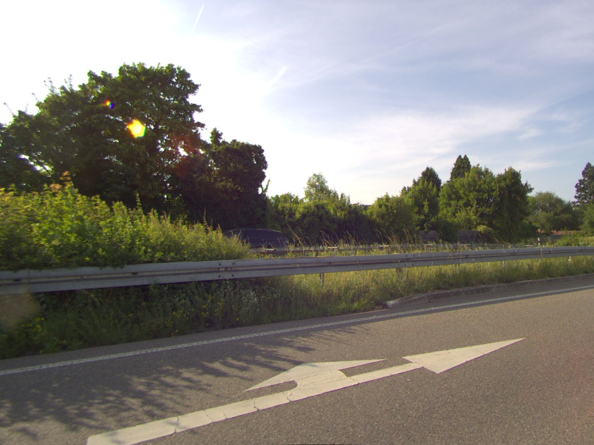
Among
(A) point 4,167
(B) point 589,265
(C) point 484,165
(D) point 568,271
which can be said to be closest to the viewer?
(D) point 568,271

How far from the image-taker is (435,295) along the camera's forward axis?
707 centimetres

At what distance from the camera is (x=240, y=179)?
83.7ft

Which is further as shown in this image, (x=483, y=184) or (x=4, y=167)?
(x=483, y=184)

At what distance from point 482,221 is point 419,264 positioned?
38.6m

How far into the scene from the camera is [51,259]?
5010mm

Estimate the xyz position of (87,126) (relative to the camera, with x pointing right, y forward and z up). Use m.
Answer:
(-11.94, 21.82, 5.31)

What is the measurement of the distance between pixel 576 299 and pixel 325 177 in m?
35.6

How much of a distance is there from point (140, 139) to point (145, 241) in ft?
65.7

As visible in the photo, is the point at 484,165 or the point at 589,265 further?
the point at 484,165

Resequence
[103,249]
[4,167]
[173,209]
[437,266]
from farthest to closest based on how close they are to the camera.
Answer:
[173,209] > [4,167] > [437,266] > [103,249]

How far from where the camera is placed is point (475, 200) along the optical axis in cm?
4411

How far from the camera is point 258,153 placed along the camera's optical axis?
2729 cm

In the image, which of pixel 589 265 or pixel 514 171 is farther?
pixel 514 171

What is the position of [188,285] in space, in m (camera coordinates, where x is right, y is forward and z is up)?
(-1.68, 5.80, -0.94)

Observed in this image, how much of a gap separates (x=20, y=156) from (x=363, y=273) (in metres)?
20.9

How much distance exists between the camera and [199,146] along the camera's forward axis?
24.5 m

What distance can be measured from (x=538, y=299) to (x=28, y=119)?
23.7m

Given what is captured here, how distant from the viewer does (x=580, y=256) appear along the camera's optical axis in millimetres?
11889

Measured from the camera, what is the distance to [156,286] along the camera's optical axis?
222 inches

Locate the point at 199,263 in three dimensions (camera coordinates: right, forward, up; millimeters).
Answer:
(-1507, 5816, -614)

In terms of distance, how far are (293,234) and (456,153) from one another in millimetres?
72162

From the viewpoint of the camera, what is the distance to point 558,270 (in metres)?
9.74
